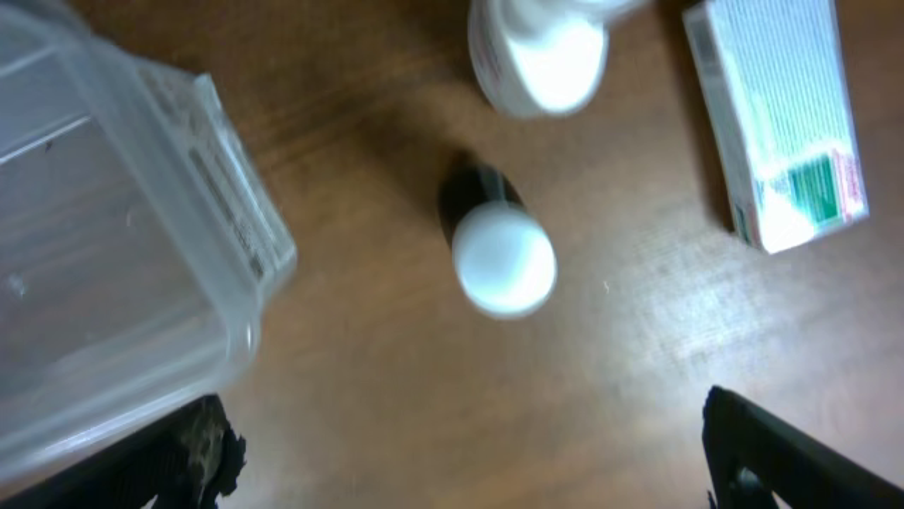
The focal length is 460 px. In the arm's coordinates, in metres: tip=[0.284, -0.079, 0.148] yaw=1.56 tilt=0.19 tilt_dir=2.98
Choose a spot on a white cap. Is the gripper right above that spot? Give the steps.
White cap: pixel (503, 253)
Going straight down, the gripper lands at: (441, 246)
Error right in the image ~ 0.017 m
Error up in the image ~ 0.024 m
Image right, in the arm's axes = (cos(yaw), sin(yaw)) = (cos(1.56), sin(1.56)) = (0.011, 1.000)
Image up, in the arm's axes = (-sin(yaw), cos(yaw)) = (-1.000, 0.011)
Move = error right * image right + error up * image up = 0.017 * (0.011, 1.000) + 0.024 * (-1.000, 0.011) = (-0.024, 0.017) m
Target = tip + move = (0.284, -0.079) + (-0.024, 0.017) = (0.260, -0.062) m
Length of the move = sqrt((-0.024)**2 + 0.017**2) = 0.029 m
Lined up (within 0.02 m)? 0.029 >= 0.02, so no
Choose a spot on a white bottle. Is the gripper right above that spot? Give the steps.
White bottle: pixel (538, 40)
Going straight down, the gripper lands at: (441, 246)
Error right in the image ~ 0.025 m
Error up in the image ~ 0.083 m
Image right, in the arm's axes = (cos(yaw), sin(yaw)) = (cos(1.56), sin(1.56)) = (0.011, 1.000)
Image up, in the arm's axes = (-sin(yaw), cos(yaw)) = (-1.000, 0.011)
Move = error right * image right + error up * image up = 0.025 * (0.011, 1.000) + 0.083 * (-1.000, 0.011) = (-0.083, 0.026) m
Target = tip + move = (0.284, -0.079) + (-0.083, 0.026) = (0.201, -0.053) m
Length of the move = sqrt((-0.083)**2 + 0.026**2) = 0.087 m
Lined up (within 0.02 m)? 0.087 >= 0.02, so no
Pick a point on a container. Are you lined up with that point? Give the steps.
Container: pixel (149, 248)
Going straight down, the gripper lands at: (441, 246)
Error right in the image ~ -0.157 m
Error up in the image ~ -0.001 m
Image right, in the arm's axes = (cos(yaw), sin(yaw)) = (cos(1.56), sin(1.56)) = (0.011, 1.000)
Image up, in the arm's axes = (-sin(yaw), cos(yaw)) = (-1.000, 0.011)
Move = error right * image right + error up * image up = -0.157 * (0.011, 1.000) + (-0.001) * (-1.000, 0.011) = (-0.001, -0.157) m
Target = tip + move = (0.284, -0.079) + (-0.001, -0.157) = (0.283, -0.236) m
Length of the move = sqrt((-0.001)**2 + (-0.157)**2) = 0.157 m
Lined up (within 0.02 m)? 0.157 >= 0.02, so no
